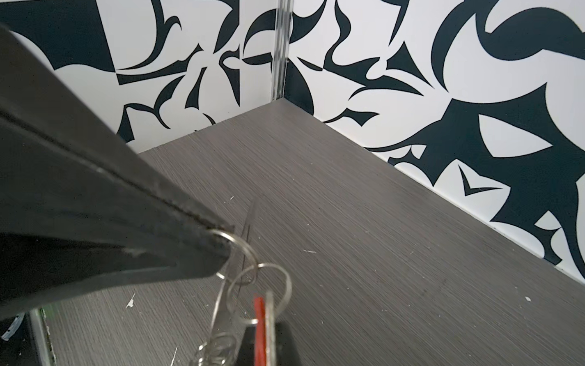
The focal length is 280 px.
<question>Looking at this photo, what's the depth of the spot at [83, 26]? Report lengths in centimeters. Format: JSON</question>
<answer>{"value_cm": 48.5}</answer>
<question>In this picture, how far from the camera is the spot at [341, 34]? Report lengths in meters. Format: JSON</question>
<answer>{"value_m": 0.706}</answer>
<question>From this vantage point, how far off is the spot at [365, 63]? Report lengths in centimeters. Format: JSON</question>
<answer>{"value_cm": 69.4}</answer>
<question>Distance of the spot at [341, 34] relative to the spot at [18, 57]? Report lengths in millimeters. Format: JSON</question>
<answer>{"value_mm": 749}</answer>
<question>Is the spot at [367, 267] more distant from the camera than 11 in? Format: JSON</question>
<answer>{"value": true}</answer>
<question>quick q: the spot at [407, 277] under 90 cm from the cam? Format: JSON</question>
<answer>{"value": true}</answer>
